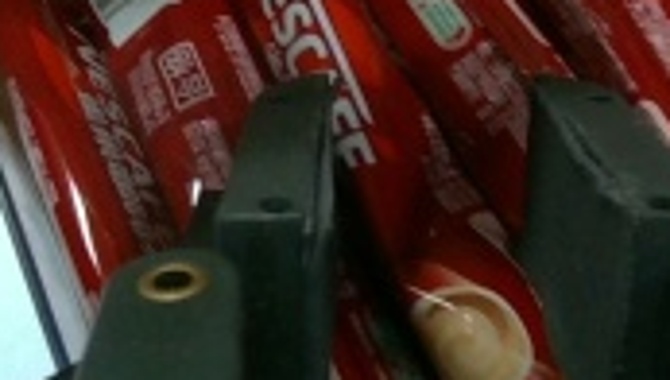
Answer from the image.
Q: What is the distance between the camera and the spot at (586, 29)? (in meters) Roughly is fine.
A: Approx. 0.12 meters
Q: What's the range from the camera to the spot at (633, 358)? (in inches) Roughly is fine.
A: Approx. 3 inches
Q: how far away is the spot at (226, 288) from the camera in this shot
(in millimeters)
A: Approx. 68 millimeters
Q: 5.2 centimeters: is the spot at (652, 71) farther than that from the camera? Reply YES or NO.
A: YES
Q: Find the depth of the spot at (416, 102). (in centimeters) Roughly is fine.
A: Approx. 12 centimeters
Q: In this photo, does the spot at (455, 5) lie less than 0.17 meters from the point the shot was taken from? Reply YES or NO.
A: YES
